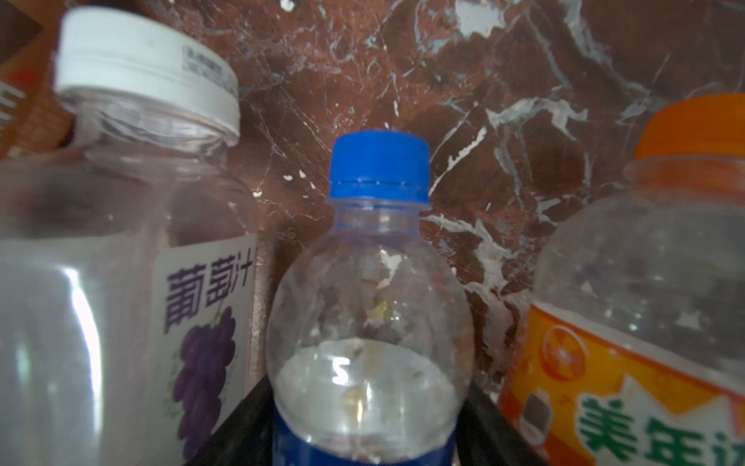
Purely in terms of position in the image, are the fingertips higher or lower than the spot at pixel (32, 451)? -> higher
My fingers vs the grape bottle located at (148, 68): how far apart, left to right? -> left 4.8 centimeters
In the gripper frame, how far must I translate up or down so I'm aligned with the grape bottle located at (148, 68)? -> up 9.2 centimeters
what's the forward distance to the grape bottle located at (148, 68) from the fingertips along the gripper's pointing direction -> 0.9 centimeters
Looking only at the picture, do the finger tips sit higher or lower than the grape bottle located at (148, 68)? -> lower
